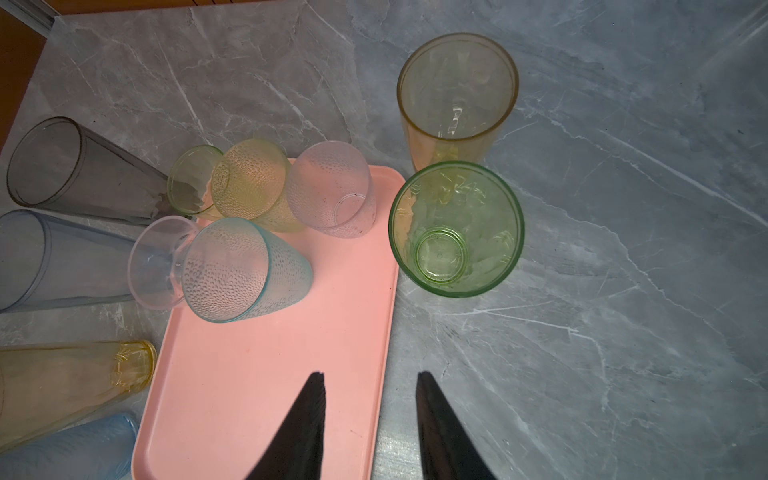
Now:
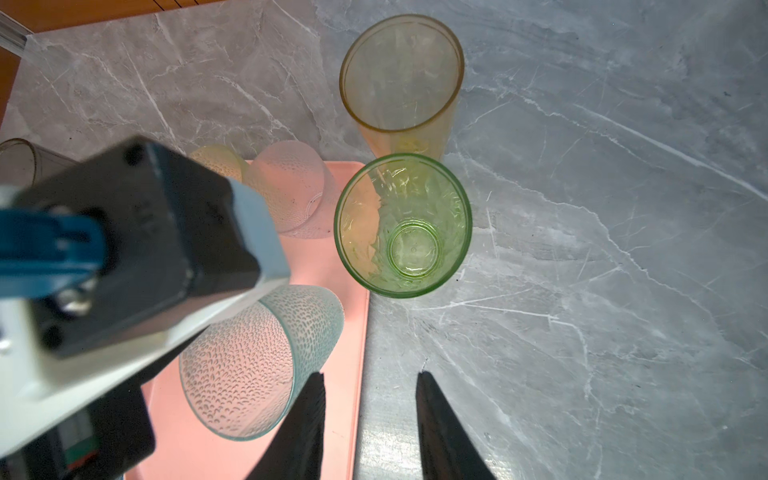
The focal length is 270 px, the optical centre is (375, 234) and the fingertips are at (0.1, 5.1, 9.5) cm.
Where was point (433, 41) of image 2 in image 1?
[488, 60]
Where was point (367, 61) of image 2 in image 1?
[423, 71]
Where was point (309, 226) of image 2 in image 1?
[350, 224]
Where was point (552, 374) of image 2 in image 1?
[570, 385]
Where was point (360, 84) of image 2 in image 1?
[415, 92]
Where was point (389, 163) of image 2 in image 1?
[442, 169]
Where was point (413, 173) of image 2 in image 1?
[460, 181]
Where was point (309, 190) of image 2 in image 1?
[340, 191]
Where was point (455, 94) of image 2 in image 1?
[509, 111]
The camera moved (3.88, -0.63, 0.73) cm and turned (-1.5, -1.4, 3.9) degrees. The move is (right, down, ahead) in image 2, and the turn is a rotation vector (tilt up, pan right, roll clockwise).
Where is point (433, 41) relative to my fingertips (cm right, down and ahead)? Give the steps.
In image 1: (488, 60)
Lens distortion: small
Corrected for the turn = (488, 60) rotated by (1.5, 1.4, -3.9) degrees = (485, 40)
Disparity in x = 485 - 433 = 52 px
Pixels from centre = 485 - 375 = 110 px
Depth = (focal length × move right - pixels from centre × move ahead) / disparity = (270 × 3.88 - 110 × 0.73) / 52 = (1047.6 - 80.3) / 52 = 967.3 / 52 = 18.6 cm
Right of the camera ≈ 4.0 cm
Down from the camera ≈ -12.4 cm
Offset = (right, down, depth) - fingertips = (4.0, -12.4, 18.6) - (0.1, 5.1, 9.5) = (3.9, -17.5, 9.1) cm
Would closing now pinch that exact spot? no
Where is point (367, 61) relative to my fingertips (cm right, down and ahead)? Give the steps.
In image 1: (423, 71)
Lens distortion: small
Corrected for the turn = (423, 71) rotated by (1.5, 1.4, -3.9) degrees = (419, 57)
Disparity in x = 419 - 367 = 52 px
Pixels from centre = 419 - 375 = 44 px
Depth = (focal length × move right - pixels from centre × move ahead) / disparity = (270 × 3.88 - 44 × 0.73) / 52 = (1047.6 - 32.12) / 52 = 1015.48 / 52 = 19.5 cm
Right of the camera ≈ -0.6 cm
Down from the camera ≈ -11.7 cm
Offset = (right, down, depth) - fingertips = (-0.6, -11.7, 19.5) - (0.1, 5.1, 9.5) = (-0.7, -16.8, 10.0) cm
Would closing now pinch that exact spot? no
